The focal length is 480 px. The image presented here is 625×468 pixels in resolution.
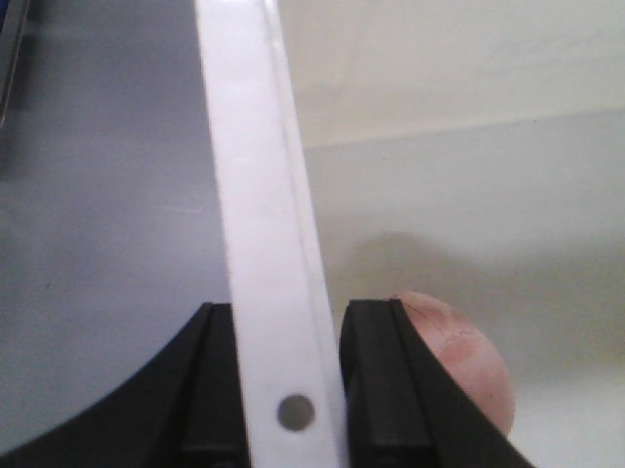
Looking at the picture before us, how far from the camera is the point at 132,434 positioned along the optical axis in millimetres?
66

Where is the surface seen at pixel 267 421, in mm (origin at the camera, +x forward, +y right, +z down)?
(72, -5, 31)

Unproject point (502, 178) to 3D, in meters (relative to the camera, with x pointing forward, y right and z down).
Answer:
(0.336, 0.139, -0.023)

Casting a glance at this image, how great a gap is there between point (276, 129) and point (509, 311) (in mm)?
271

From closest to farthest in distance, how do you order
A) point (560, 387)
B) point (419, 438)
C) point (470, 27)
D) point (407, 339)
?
1. point (419, 438)
2. point (407, 339)
3. point (470, 27)
4. point (560, 387)

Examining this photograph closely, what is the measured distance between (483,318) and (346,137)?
5.81 inches

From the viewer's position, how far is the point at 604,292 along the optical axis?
0.318m

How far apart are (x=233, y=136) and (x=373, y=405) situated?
0.052 metres

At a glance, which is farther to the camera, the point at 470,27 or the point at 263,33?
the point at 470,27

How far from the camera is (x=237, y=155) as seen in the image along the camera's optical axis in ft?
0.291

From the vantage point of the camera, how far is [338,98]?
0.916 ft

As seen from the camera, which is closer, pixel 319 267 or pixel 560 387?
pixel 319 267

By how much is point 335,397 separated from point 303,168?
4.0 cm

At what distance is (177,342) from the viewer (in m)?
0.093

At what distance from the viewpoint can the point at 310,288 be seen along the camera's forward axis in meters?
0.082

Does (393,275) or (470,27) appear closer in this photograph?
(470,27)

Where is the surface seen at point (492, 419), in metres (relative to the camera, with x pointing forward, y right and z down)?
(0.225, 0.088, 0.096)

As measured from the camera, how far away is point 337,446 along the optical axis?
75mm

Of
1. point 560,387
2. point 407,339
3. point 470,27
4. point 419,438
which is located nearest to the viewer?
point 419,438

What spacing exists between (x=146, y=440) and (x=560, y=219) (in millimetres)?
331

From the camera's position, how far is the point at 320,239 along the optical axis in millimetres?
314

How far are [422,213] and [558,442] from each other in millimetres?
157

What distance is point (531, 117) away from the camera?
13.69 inches
